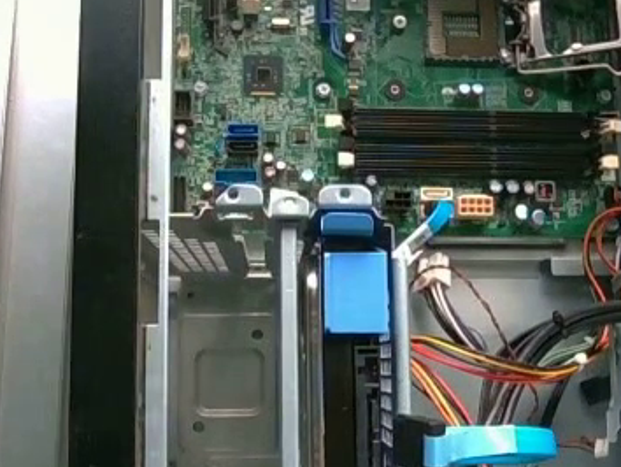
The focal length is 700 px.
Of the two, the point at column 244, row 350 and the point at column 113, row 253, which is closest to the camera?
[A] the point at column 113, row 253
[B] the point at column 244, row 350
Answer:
A
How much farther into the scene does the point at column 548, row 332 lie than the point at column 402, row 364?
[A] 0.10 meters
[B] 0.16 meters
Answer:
A
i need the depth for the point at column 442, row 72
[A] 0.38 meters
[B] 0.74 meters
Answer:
A
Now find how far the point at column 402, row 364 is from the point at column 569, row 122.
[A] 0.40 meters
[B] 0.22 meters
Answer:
B
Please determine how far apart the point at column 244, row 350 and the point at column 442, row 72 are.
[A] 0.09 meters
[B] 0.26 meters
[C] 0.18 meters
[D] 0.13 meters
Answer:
C
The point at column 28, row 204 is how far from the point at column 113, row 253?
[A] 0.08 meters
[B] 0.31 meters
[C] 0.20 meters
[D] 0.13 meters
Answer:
C
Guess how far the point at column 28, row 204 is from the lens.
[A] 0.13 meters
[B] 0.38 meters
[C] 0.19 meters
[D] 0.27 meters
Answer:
B
